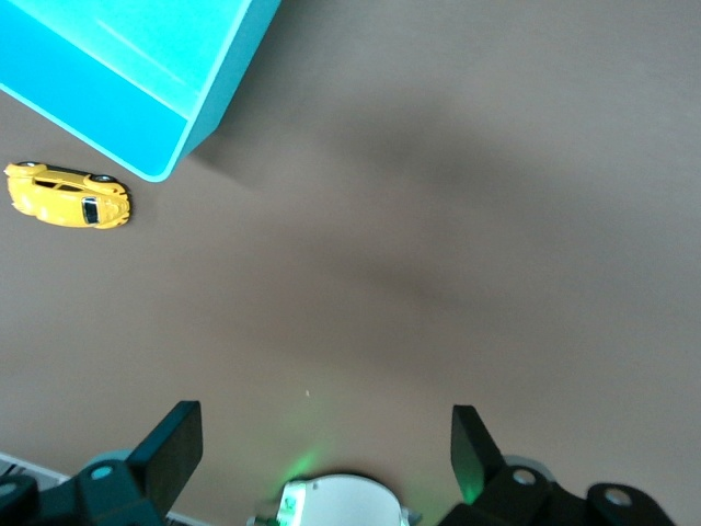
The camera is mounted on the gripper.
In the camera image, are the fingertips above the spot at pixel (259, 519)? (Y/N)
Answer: Y
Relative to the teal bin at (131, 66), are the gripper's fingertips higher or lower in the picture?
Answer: Lower
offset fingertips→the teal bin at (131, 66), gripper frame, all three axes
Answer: Left 166 millimetres, then up 207 millimetres, then forward 189 millimetres
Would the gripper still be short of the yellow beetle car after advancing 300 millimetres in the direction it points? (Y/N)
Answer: N
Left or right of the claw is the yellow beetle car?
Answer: Left
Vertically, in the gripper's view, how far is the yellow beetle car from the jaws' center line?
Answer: Up 106 millimetres
